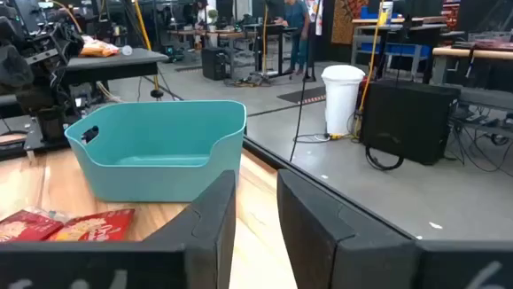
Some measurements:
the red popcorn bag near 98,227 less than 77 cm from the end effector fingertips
Yes
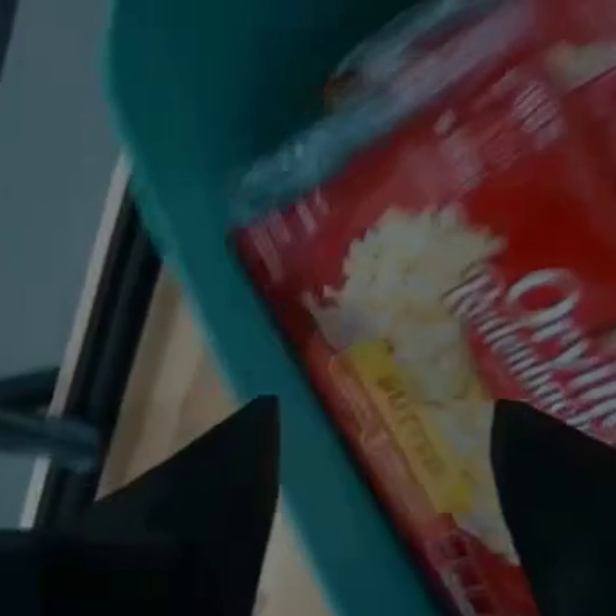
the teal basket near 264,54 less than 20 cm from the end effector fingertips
Yes
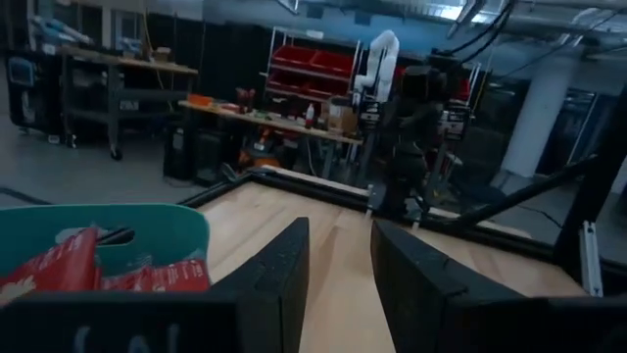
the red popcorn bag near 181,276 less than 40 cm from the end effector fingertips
Yes
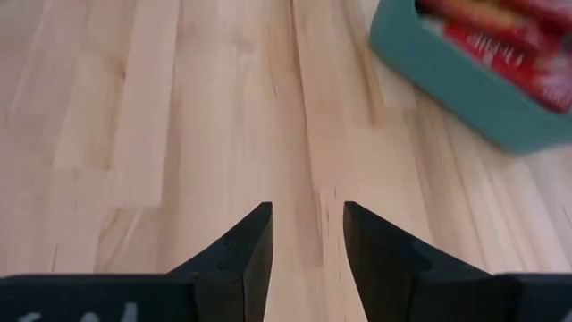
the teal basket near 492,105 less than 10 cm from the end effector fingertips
No
